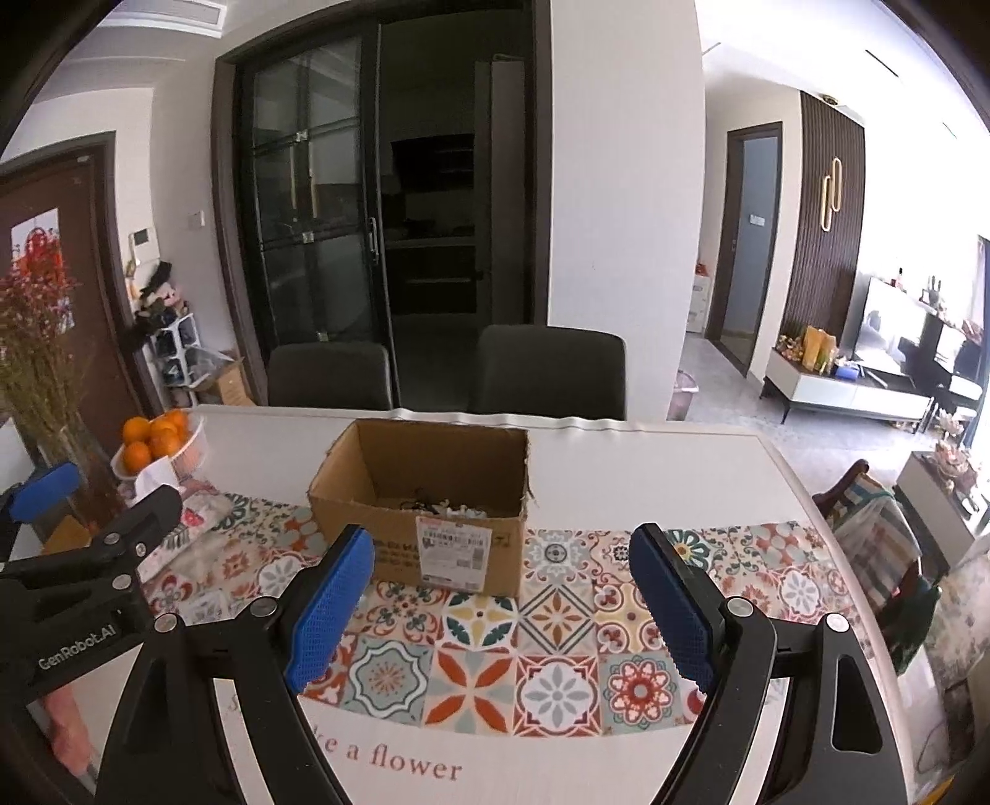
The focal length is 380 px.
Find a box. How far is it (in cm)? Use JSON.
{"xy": [383, 465], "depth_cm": 52.6}
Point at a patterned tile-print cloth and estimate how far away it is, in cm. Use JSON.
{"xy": [572, 658], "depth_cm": 36.6}
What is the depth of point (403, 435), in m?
0.491
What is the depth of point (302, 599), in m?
0.079
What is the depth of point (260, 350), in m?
1.772
